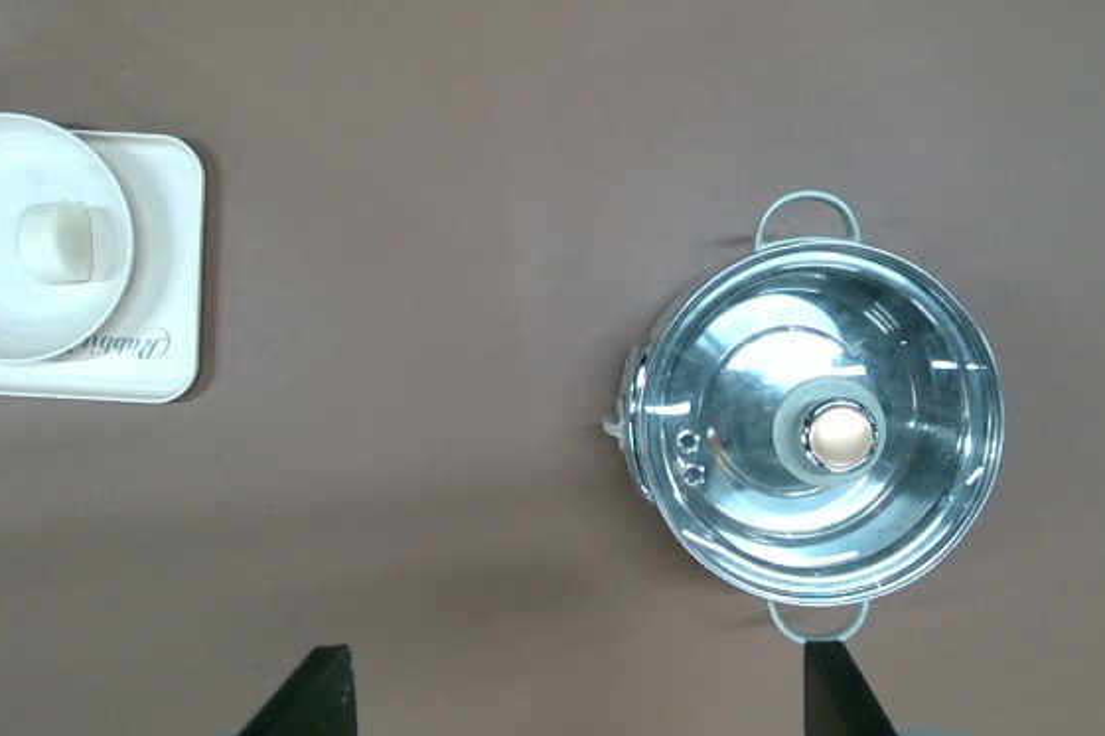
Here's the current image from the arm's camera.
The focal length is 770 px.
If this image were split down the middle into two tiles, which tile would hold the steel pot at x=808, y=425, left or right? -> right
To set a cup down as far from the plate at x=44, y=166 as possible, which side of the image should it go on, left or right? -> right
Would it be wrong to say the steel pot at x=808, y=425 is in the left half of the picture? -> yes
